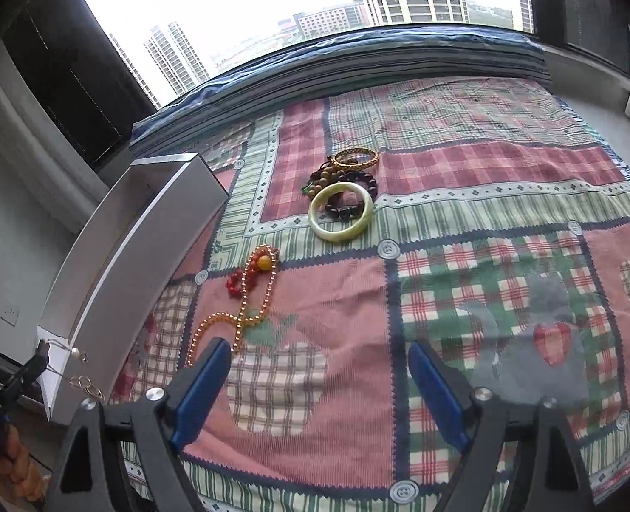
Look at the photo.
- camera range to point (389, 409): 7.2 inches
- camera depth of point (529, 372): 5.9 inches
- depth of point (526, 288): 7.5 inches
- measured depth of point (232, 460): 7.4 inches
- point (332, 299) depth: 10.1 inches
